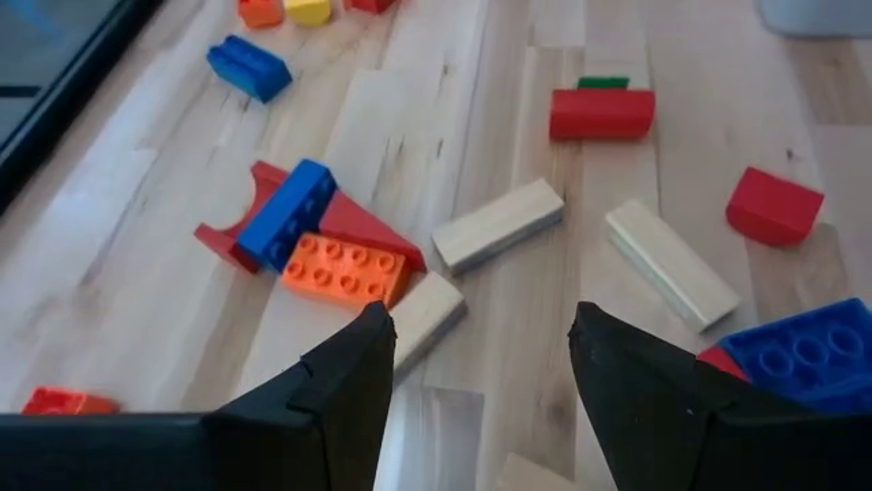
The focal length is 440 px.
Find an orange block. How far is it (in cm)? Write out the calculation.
Location: (341, 272)
Opposite edges: (289, 260), (406, 287)
Size in the image = √((406 − 289)² + (287 − 260)²) = 120 px
Actual size ≈ 6.6 cm
Distance = focal length × actual size ÷ size in the image = 440 × 6.6 ÷ 120 = 24.2 cm
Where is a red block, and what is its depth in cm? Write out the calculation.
Location: (773, 206)
Opposite edges: (760, 242), (784, 181)
Size in the image = √((784 − 760)² + (242 − 181)²) = 66 px
Actual size ≈ 3.4 cm
Distance = focal length × actual size ÷ size in the image = 440 × 3.4 ÷ 66 = 22.7 cm
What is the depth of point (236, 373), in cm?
24.0
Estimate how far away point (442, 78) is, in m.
0.34
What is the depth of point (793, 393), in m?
0.18
